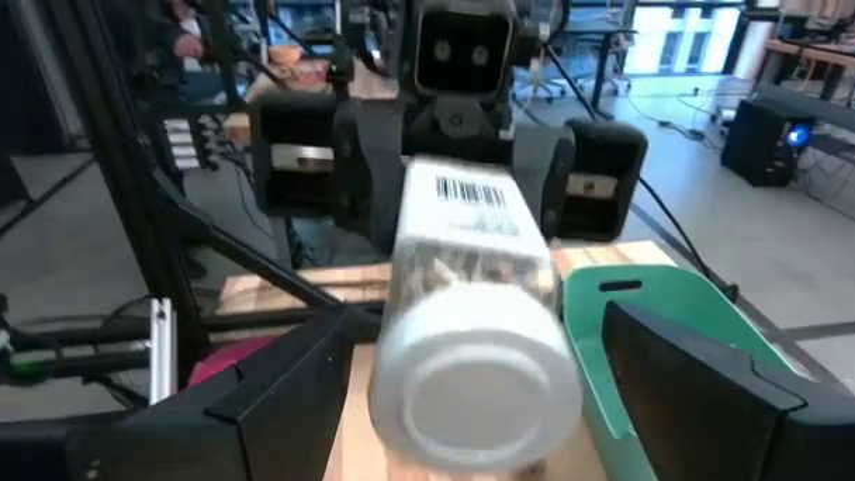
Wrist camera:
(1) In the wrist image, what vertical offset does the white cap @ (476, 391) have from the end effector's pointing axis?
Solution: Down: 0.1 cm.
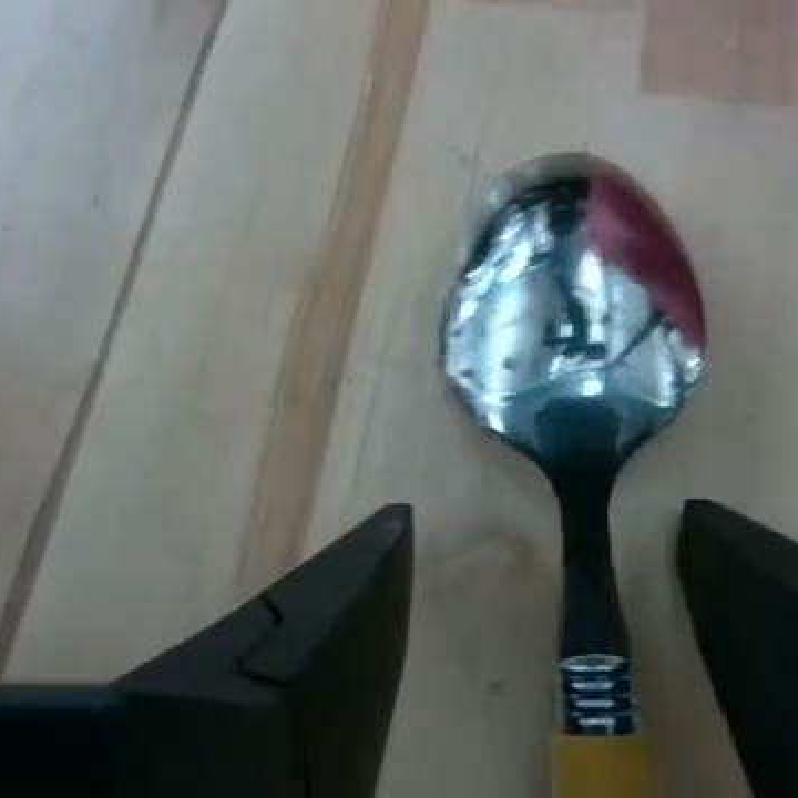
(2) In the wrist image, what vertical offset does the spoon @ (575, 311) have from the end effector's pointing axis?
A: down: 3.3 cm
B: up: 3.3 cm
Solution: B
